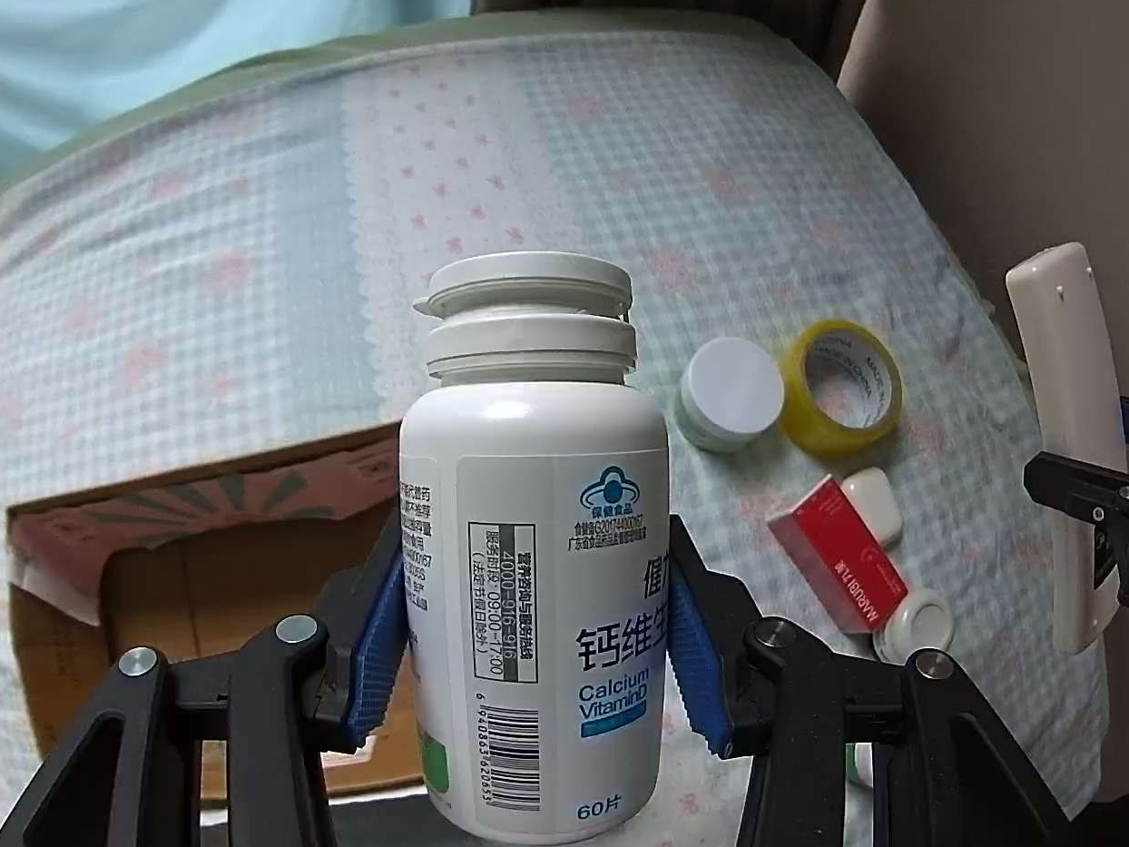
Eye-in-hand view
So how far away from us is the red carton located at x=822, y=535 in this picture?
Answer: 33.5 cm
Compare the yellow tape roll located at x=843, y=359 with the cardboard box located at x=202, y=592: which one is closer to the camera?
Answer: the cardboard box
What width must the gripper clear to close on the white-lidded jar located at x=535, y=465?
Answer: 4.6 cm
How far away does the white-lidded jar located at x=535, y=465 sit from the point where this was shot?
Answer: 8.4 cm
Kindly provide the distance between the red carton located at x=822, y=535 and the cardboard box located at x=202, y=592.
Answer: 42.6 cm
